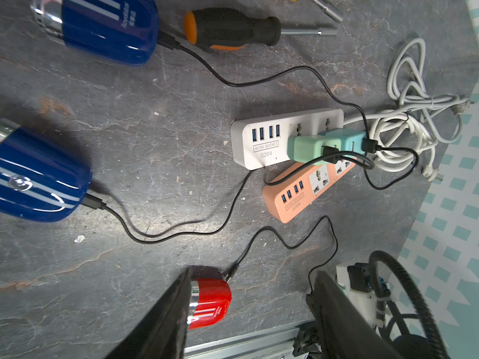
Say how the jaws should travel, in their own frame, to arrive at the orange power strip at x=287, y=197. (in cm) right: 4.8 centimetres; down: 5.7 centimetres; forward: 16.1 centimetres
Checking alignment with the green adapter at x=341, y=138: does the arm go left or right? right
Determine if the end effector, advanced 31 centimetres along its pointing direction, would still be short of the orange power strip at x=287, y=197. no
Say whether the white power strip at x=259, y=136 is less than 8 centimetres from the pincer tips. no
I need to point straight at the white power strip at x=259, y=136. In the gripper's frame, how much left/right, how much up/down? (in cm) right: 0.9 centimetres; up: 2.3 centimetres
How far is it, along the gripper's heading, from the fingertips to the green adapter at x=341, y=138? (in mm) about 158 millimetres
